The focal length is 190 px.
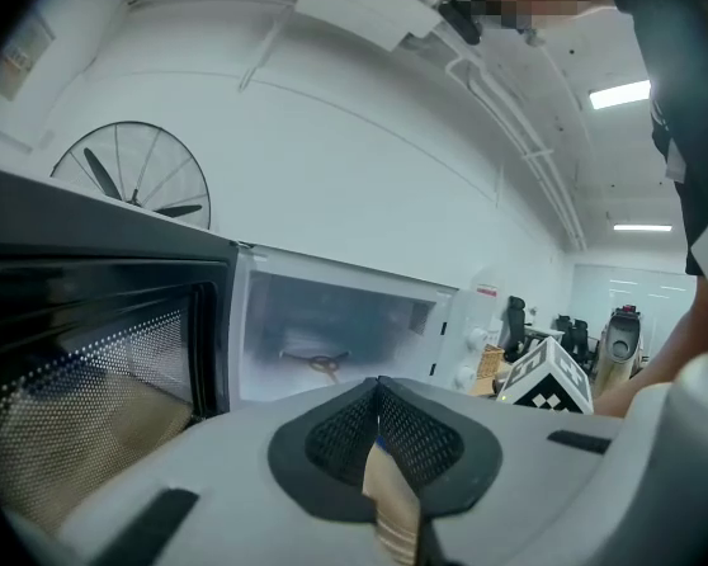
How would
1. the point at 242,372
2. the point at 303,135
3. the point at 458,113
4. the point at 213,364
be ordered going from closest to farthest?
1. the point at 213,364
2. the point at 242,372
3. the point at 303,135
4. the point at 458,113

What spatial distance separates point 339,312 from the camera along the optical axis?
525 millimetres

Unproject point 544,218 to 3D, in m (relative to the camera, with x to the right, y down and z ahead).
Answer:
(3.301, -1.137, 2.335)

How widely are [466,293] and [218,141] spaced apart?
1.44 meters

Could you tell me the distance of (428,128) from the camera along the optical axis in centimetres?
137.4

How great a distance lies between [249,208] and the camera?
1.00m

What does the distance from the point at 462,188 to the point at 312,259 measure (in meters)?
1.95

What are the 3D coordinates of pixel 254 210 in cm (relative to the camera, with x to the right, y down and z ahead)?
(-57.9, -41.8, 101.6)

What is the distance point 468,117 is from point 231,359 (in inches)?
108.48

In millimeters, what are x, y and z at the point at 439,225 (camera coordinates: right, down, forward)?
(729, -500, 1510)

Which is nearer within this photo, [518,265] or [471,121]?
[471,121]

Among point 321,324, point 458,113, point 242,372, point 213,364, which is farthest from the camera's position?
point 458,113

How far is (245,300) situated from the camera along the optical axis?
221 millimetres

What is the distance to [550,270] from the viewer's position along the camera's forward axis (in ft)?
8.34

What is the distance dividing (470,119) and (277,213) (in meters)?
2.30

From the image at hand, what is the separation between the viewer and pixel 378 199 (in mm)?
1287

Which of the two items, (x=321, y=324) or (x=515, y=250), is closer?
(x=321, y=324)

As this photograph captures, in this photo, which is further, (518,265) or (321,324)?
(518,265)

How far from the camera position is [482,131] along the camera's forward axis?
63.81 inches

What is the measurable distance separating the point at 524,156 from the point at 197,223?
3.02 m

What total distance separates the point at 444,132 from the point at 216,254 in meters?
2.16

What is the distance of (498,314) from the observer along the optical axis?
1.96 metres

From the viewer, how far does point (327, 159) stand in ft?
3.69
